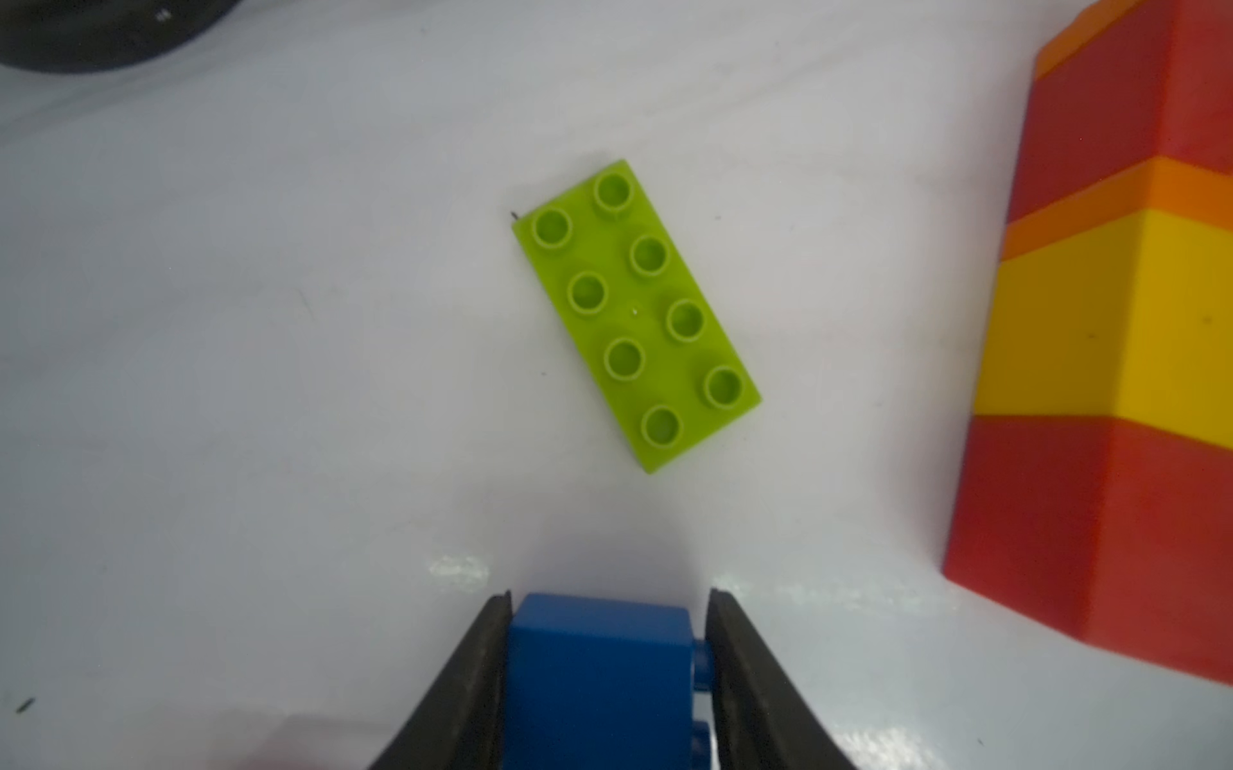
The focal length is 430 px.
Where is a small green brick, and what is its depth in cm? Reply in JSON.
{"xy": [670, 375], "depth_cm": 9.8}
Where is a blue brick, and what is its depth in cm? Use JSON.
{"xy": [601, 659], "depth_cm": 7.8}
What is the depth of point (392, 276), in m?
0.109
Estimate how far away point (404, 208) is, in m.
0.110
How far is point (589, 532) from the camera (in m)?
0.105
